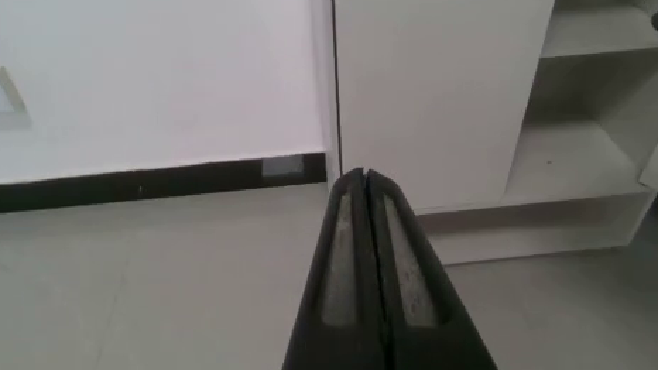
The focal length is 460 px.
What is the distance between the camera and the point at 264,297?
2.190 ft

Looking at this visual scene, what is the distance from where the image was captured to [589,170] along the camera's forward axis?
65.6cm

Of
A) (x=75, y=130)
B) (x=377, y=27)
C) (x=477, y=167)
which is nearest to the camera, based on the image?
(x=377, y=27)

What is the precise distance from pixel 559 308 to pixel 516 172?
0.200 m

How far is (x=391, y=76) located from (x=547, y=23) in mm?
163

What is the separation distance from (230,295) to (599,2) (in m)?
0.666

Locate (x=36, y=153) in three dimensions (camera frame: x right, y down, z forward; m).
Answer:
(-0.480, -0.052, 0.751)

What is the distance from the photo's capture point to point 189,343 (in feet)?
2.012

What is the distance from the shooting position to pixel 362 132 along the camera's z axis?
1.716 feet

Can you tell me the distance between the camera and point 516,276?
0.689 metres

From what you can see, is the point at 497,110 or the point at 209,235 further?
the point at 209,235

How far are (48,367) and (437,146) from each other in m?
0.574

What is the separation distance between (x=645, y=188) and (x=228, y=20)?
2.033ft

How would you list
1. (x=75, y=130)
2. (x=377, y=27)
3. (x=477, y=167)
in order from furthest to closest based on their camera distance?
(x=75, y=130), (x=477, y=167), (x=377, y=27)

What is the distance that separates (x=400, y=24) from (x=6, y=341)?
65.6cm

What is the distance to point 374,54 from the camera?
0.469 m

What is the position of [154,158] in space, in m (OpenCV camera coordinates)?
(-0.296, -0.044, 0.781)

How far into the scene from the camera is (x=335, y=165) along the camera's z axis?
553mm

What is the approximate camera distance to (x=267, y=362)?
1.943 feet

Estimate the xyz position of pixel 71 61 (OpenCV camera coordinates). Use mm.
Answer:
(-375, -179, 674)

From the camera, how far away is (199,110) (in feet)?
2.427

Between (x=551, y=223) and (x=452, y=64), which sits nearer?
(x=452, y=64)

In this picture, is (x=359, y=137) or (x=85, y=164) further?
(x=85, y=164)
